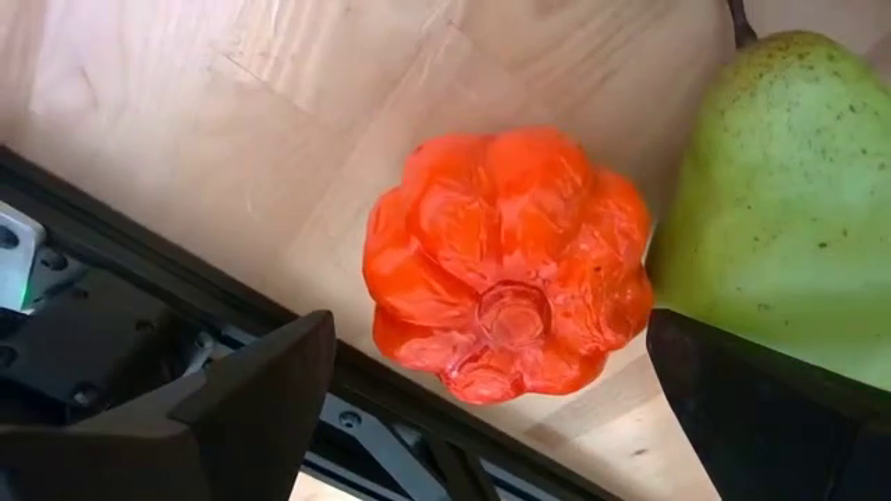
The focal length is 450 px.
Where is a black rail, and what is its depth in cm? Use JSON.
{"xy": [125, 237], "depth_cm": 16.1}
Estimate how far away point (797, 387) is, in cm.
6.6
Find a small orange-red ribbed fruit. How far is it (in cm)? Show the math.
Location: (508, 265)
Edges: (365, 278), (641, 255)
Apparent span = √((641 − 365)² + (278 − 255)²) = 277 px
Actual span ≈ 6.1 cm
Distance = focal length × actual span ÷ apparent span = 450 × 6.1 ÷ 277 = 9.9 cm
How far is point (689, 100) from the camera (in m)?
0.126
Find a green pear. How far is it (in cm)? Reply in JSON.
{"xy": [794, 209], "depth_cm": 9.3}
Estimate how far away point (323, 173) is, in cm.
14.9
